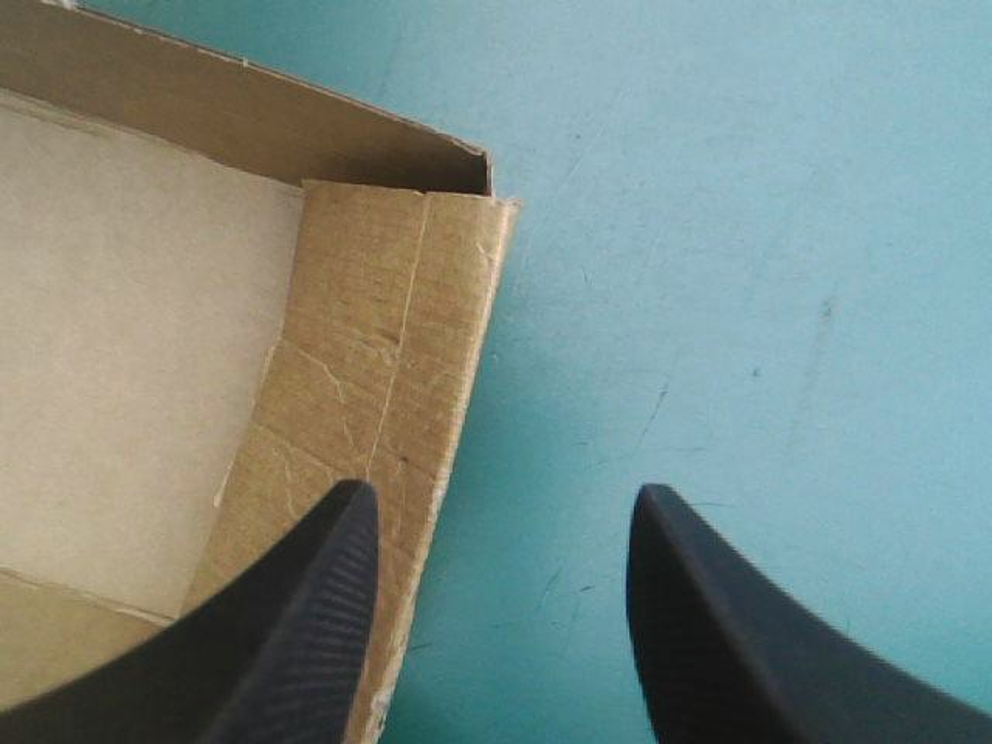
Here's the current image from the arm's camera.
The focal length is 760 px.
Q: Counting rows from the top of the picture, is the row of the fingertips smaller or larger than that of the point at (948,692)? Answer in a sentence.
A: The row number is smaller for the fingertips.
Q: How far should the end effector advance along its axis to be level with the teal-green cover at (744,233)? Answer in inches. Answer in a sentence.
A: Counting only the direction the gripper points, the teal-green cover at (744,233) is ahead of the jaw tips by 7.6 inches.
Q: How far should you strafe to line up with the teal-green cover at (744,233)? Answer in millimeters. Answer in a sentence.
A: The lateral move that lines the hand up with the teal-green cover at (744,233) is 96 millimeters right.
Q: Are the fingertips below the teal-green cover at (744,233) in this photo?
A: Yes.
